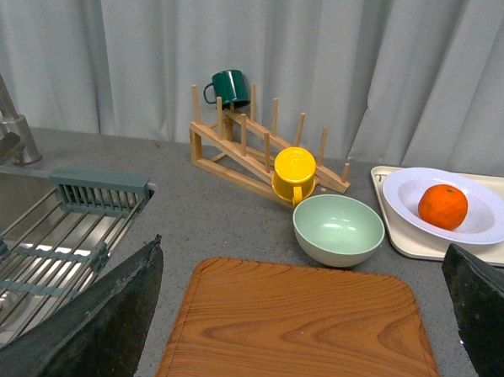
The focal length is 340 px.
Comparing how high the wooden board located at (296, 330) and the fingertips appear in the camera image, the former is lower.
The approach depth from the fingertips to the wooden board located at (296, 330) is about 7.5 inches.
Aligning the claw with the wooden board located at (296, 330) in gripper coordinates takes 0.9 inches right and 11.1 inches down.
